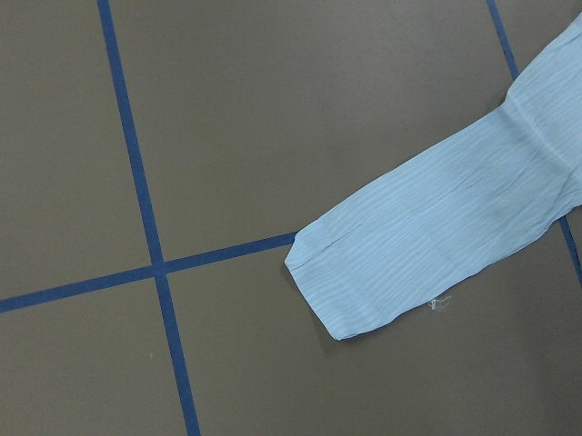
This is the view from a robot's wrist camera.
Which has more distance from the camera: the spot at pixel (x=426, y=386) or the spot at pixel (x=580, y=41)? the spot at pixel (x=580, y=41)
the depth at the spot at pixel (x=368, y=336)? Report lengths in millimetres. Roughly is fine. 380 mm
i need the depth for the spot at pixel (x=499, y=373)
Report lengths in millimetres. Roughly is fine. 395 mm
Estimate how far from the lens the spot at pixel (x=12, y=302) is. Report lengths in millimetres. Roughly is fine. 334 mm
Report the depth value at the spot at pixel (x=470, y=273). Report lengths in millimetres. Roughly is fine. 405 mm
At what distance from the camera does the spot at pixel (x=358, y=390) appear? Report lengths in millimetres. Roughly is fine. 371 mm
